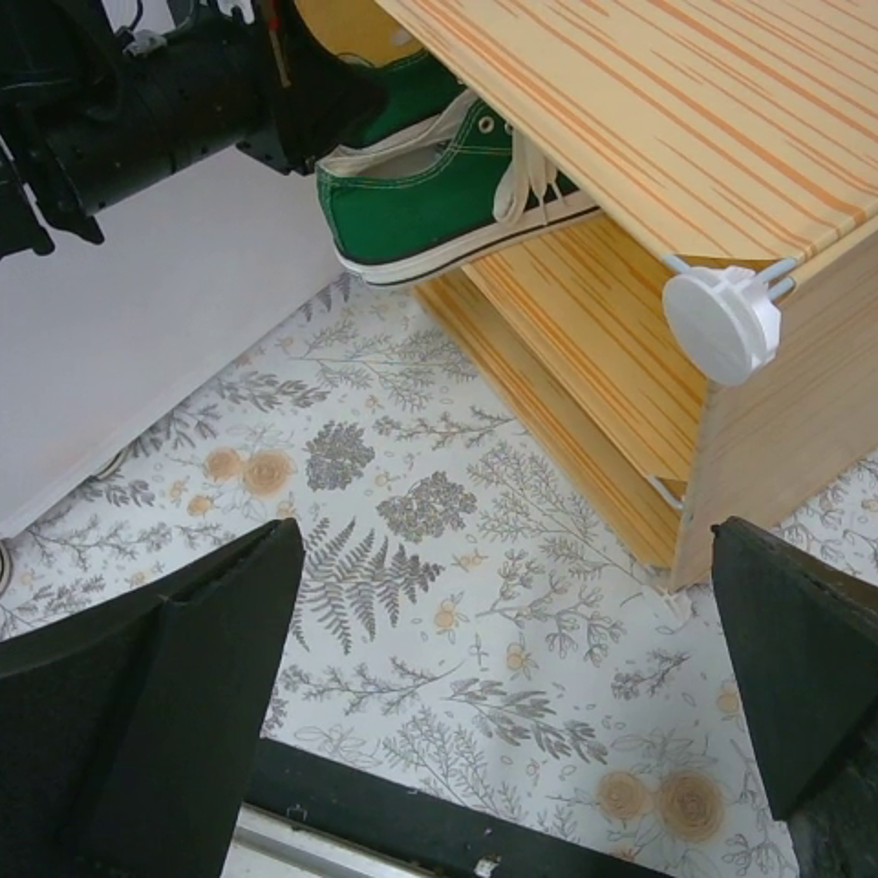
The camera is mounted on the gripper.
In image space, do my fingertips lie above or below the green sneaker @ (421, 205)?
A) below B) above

A

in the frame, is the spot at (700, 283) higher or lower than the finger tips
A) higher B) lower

A

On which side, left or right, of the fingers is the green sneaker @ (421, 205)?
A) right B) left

B

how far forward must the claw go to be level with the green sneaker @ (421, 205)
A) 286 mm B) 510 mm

A

